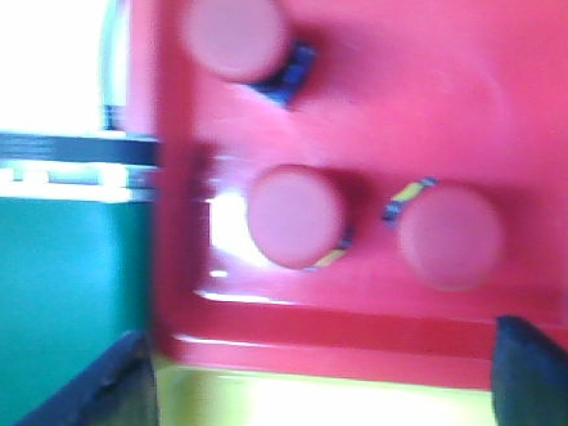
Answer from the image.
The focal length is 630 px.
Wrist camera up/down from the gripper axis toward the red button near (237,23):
up
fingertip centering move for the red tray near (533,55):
right by 9.6 cm and up by 3.1 cm
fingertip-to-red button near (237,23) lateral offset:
left by 3.2 cm
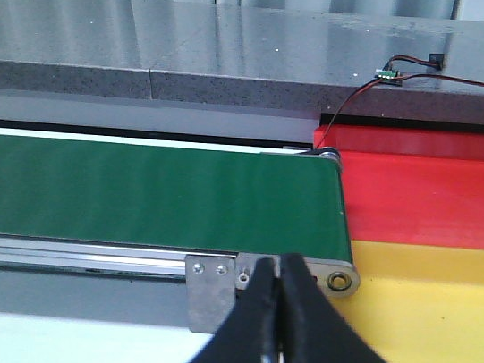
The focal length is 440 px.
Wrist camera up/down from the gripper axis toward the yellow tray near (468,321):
down
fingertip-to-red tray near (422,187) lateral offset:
right by 16.5 cm
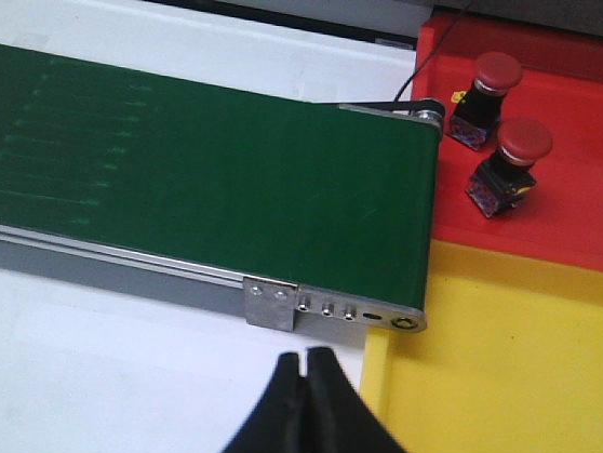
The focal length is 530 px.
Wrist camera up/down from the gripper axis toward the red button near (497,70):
up
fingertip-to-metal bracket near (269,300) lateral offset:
left by 2.4 cm
